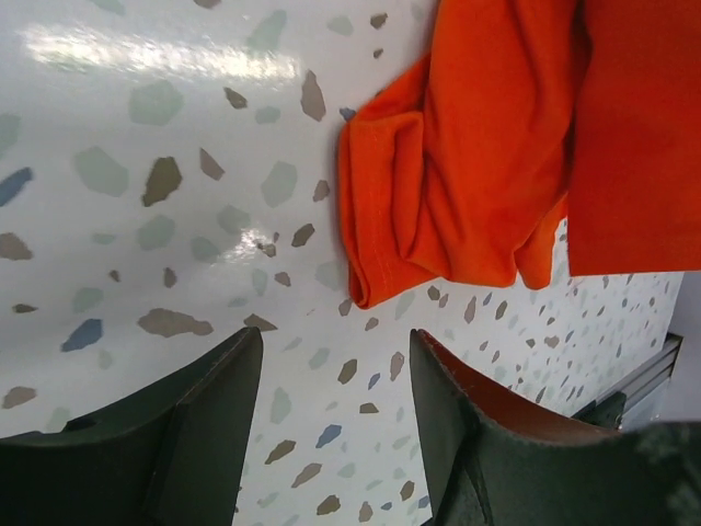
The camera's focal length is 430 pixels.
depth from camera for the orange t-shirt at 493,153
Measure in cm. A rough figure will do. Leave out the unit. 22
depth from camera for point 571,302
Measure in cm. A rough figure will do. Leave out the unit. 40
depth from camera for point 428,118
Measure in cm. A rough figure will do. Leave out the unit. 21
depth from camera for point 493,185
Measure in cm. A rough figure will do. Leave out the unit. 23
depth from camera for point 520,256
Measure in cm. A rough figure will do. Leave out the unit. 26
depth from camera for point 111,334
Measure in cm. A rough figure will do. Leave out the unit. 17
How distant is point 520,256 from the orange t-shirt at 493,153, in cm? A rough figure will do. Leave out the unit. 7
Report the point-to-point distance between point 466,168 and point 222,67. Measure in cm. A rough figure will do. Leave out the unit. 12
